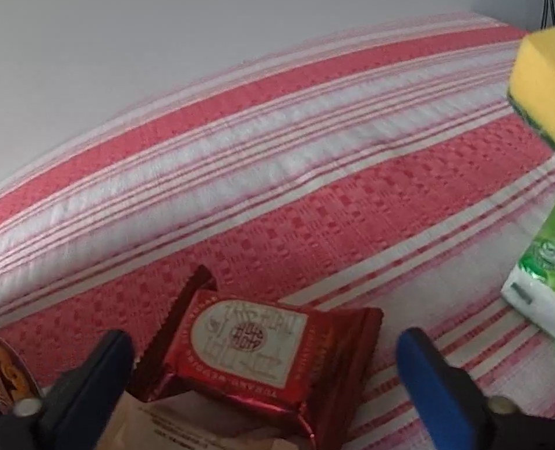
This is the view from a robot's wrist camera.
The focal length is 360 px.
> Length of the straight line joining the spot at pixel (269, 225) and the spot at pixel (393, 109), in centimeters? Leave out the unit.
12.7
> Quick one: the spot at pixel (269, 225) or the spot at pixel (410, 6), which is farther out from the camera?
spot at pixel (410, 6)
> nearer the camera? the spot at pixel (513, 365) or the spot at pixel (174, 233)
spot at pixel (513, 365)
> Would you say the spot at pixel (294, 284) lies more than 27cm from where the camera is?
no
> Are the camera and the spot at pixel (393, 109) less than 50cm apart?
yes
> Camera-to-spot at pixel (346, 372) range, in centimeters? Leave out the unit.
10.4
